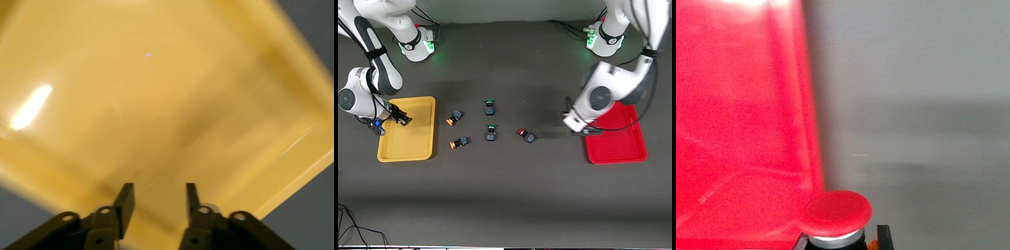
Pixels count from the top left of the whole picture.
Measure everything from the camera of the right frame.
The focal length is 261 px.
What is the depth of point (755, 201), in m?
0.28
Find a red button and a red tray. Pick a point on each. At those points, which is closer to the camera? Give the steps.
Red button: at (838, 213), depth ≈ 12.2 cm
Red tray: at (721, 137), depth ≈ 25.7 cm
Compare the depths: 12.2 < 25.7
Closer: red button
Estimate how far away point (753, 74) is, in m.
0.23
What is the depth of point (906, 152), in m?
0.25
